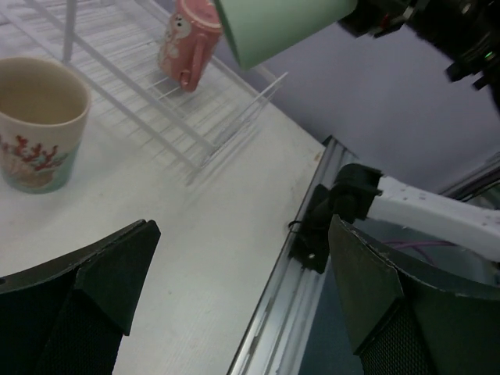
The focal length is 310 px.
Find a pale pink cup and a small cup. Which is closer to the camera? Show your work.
Pale pink cup: at (193, 33), depth ≈ 46.9 cm
Small cup: at (44, 98), depth ≈ 33.4 cm
Depths: 33.4 < 46.9
Closer: small cup
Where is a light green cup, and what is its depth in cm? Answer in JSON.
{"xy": [261, 27], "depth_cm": 29.1}
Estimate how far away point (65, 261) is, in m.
0.095
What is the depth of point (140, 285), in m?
0.132
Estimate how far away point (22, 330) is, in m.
0.067
